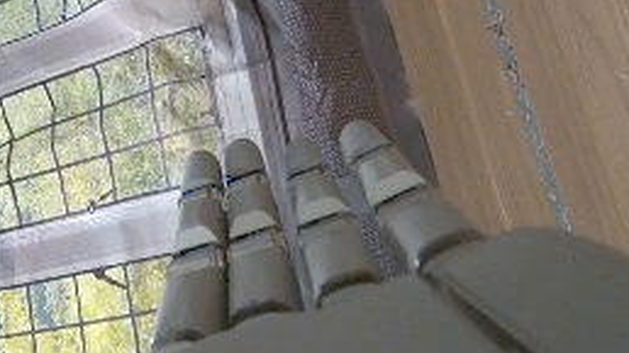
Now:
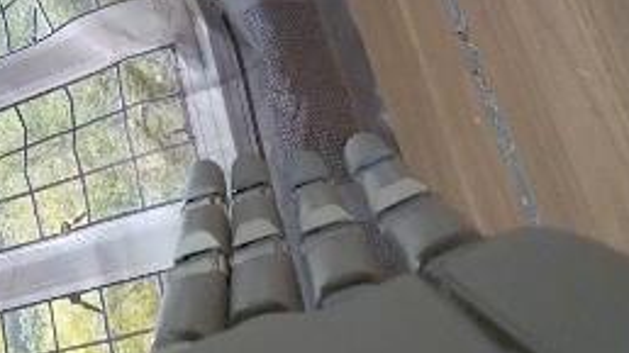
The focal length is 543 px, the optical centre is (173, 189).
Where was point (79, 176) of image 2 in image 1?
[105, 154]
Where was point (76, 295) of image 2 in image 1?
[100, 271]
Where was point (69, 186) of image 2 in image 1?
[95, 164]
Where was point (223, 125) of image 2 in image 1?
[249, 108]
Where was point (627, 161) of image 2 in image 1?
out of view
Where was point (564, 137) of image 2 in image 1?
[596, 136]
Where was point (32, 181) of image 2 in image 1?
[60, 158]
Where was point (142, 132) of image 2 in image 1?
[169, 113]
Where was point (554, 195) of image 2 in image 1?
[583, 193]
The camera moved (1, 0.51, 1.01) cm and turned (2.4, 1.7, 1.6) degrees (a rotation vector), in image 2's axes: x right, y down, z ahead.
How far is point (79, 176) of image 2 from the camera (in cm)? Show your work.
In image 1: (105, 154)
Lens distortion: small
Corrected for the turn = (105, 154) rotated by (-2.4, -1.7, -1.6) degrees = (88, 179)
Parallax in x = 88 − 79 = 9 px, too small to triangulate
Estimated depth ≈ 62.5 cm
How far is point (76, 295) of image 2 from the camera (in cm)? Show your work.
In image 1: (100, 271)
Lens distortion: small, but non-square pixels can throw off triangulation
Estimated depth ≈ 61.8 cm
